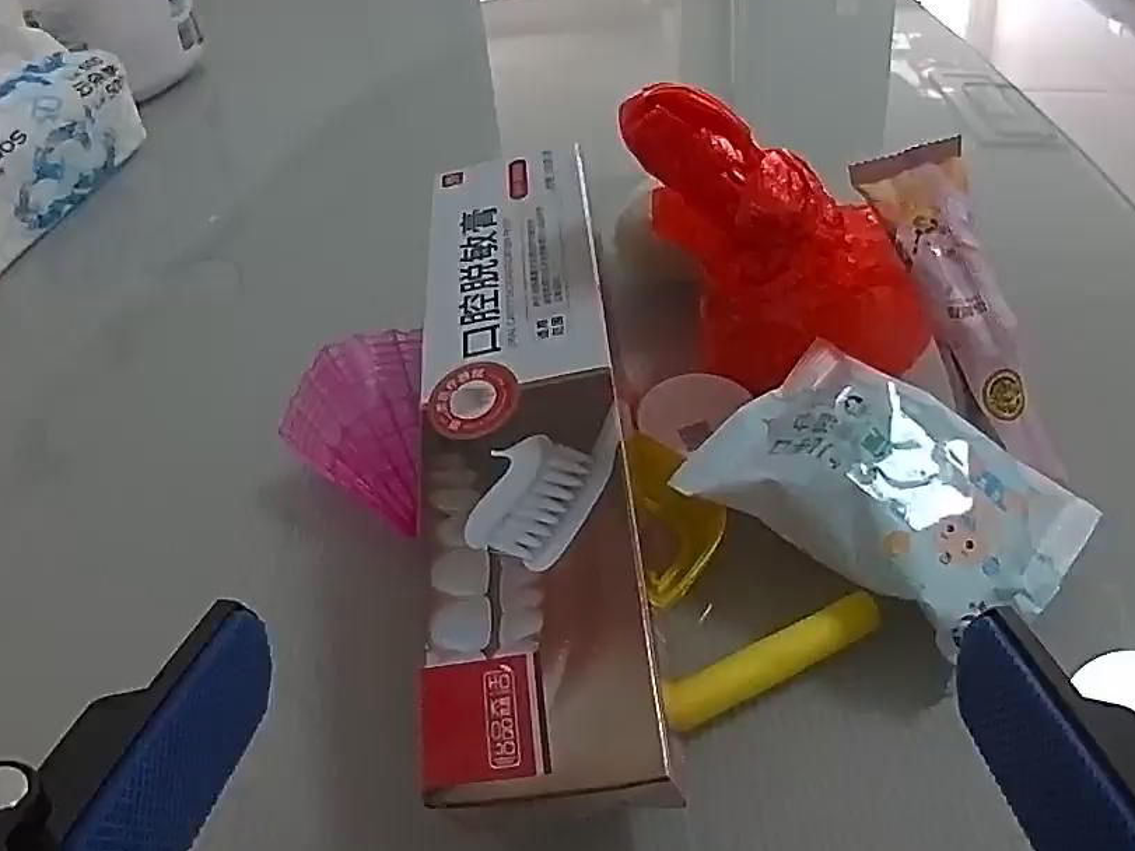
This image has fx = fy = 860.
The toothpaste box is approximately 5.0 centimetres in width.
The range from the camera to the toothpaste box is 17.1 centimetres.
Of the foam dart near (781, 655) and the wipes pack near (51, 125), the shallower in depth is the foam dart.
